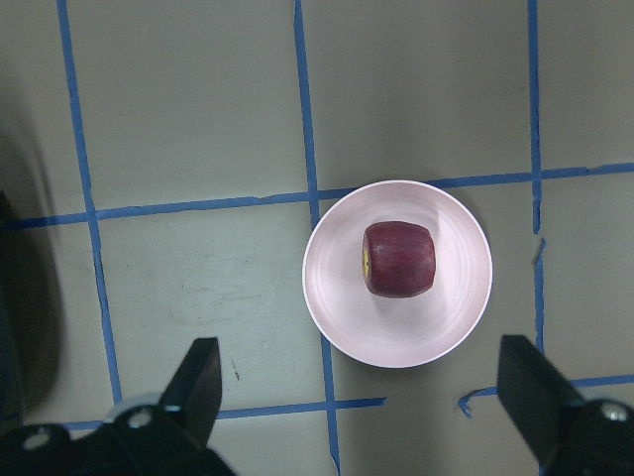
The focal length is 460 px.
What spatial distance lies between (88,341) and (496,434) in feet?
1.545

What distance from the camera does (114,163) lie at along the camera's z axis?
1.598 feet

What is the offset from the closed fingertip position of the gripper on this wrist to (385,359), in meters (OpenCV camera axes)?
(0.054, 0.093, 0.337)

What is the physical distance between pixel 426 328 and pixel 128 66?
0.417m

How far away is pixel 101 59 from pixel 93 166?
0.360 feet

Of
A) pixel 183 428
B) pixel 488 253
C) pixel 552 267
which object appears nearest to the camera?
pixel 183 428

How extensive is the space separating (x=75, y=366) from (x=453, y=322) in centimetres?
41.9

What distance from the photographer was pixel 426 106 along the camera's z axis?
0.484 m

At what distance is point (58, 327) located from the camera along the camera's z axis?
0.508 metres

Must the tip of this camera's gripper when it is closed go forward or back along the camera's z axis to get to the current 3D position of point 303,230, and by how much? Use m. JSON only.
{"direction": "forward", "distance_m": 0.339}

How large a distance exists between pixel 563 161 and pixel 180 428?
0.497 metres

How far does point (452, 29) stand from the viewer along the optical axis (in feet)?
1.557

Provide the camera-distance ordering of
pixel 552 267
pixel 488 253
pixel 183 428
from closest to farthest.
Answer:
pixel 183 428 → pixel 488 253 → pixel 552 267

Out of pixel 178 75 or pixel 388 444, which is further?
pixel 388 444

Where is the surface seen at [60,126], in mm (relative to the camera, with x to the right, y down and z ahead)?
(-275, -114, 481)

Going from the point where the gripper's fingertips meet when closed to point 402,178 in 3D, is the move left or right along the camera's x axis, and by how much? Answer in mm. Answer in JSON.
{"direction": "right", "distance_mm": 71}

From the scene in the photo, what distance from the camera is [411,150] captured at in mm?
489

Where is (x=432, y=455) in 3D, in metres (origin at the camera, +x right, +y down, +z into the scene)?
(0.123, 0.252, 0.532)

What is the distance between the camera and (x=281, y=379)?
0.519m

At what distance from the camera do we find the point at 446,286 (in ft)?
1.638

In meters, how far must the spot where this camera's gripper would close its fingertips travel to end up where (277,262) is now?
0.349

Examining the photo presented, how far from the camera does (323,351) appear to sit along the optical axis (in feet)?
1.690

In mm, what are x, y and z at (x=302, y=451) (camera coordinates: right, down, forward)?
(-26, 247, 530)

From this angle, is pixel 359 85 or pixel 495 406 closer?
pixel 359 85

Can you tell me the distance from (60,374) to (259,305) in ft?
0.771

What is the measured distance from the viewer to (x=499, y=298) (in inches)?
20.05

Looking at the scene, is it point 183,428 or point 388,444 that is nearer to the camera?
point 183,428
